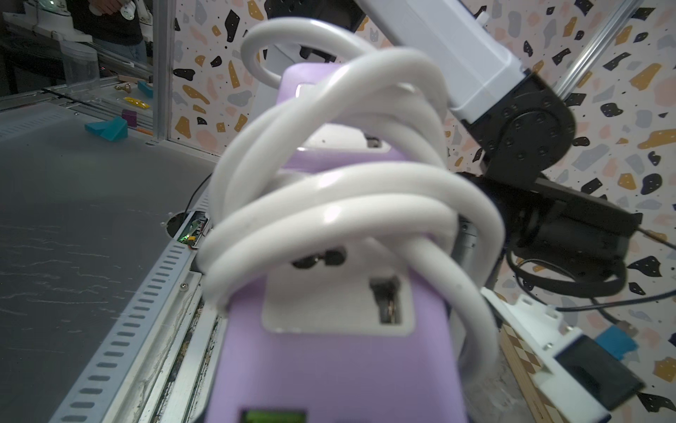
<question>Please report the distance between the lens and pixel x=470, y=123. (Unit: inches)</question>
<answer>Roughly 8.0 inches from the viewpoint.</answer>
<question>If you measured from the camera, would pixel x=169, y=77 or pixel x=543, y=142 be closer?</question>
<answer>Pixel x=543, y=142 is nearer.</answer>
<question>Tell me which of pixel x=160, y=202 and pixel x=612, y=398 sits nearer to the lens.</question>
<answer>I'd say pixel x=612, y=398.</answer>
